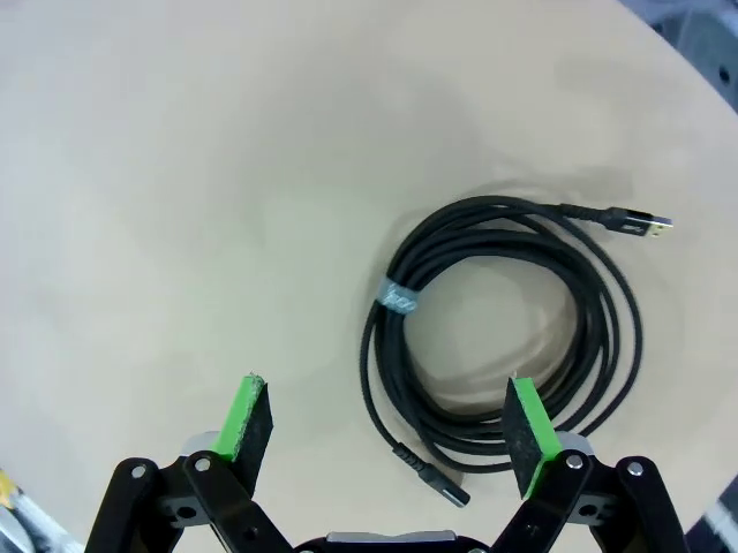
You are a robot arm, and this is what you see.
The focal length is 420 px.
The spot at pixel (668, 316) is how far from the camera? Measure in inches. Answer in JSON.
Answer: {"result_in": 7.7}
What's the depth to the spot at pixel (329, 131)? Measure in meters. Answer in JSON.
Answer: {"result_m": 0.195}
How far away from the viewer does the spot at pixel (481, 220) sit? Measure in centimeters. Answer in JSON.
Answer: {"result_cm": 18.8}
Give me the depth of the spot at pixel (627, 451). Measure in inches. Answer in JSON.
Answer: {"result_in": 8.4}
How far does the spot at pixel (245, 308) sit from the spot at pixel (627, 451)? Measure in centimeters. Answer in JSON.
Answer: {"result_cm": 24.8}
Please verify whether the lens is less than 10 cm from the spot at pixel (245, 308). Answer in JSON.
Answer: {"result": false}
